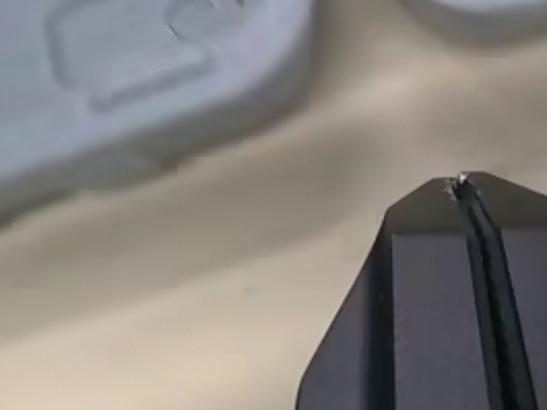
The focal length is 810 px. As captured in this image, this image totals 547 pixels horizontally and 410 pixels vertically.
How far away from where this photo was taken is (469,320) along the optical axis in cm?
6.6

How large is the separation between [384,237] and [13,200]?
0.05m

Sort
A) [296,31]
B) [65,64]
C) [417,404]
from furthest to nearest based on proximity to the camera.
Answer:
[65,64], [296,31], [417,404]

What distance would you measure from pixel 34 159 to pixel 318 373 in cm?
5.1

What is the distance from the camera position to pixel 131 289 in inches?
4.47

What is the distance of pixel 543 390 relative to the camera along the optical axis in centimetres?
6.1

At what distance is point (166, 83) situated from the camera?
0.10 meters

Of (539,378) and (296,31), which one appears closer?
(539,378)

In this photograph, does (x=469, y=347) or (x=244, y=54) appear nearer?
(x=469, y=347)

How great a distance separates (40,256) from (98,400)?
0.02 m

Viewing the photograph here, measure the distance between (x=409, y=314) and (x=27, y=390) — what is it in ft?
0.21

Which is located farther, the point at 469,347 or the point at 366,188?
the point at 366,188

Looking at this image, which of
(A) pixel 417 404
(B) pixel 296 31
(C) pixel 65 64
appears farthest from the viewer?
(C) pixel 65 64

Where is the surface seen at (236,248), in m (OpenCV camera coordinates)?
(-0.005, 0.006, 0.112)

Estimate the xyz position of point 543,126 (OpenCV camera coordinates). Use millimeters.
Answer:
(36, -11, 105)

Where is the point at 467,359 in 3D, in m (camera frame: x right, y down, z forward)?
(0.015, 0.012, 0.063)

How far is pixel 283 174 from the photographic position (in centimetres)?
11.2

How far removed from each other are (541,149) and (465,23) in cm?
2.1

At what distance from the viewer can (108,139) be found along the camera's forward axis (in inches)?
4.00

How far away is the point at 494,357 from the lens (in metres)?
0.06

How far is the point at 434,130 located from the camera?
0.11 metres

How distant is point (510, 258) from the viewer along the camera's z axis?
0.07 metres
